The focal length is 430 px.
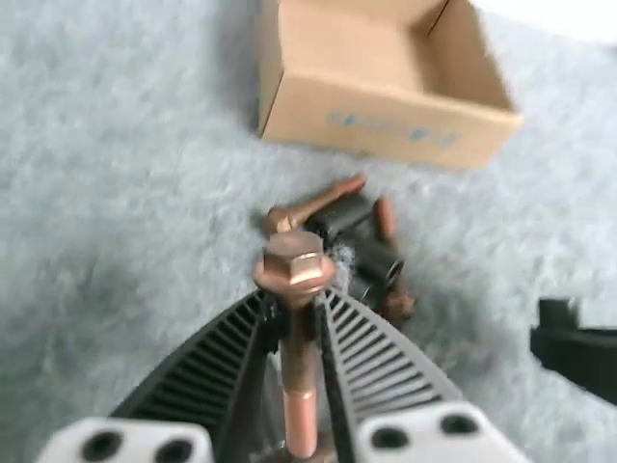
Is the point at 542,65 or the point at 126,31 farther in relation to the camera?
the point at 542,65

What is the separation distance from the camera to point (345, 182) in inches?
10.12

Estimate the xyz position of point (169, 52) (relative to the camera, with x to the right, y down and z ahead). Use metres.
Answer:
(-0.089, -0.113, 0.276)

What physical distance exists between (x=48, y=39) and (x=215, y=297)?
0.604 ft

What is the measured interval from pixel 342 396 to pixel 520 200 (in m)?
0.27

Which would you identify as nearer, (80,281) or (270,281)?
(270,281)

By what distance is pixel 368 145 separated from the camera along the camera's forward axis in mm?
264

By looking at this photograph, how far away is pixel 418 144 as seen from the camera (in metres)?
0.27

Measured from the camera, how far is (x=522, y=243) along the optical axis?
0.28 m

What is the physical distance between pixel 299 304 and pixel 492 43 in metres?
0.40

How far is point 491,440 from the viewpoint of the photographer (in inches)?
2.77

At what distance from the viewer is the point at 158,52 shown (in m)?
0.27

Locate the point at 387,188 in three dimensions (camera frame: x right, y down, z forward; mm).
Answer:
(49, -27, 274)

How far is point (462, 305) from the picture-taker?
0.24 m

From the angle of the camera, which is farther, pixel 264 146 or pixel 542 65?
pixel 542 65

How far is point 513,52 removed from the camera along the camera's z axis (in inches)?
16.35

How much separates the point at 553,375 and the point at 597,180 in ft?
0.62
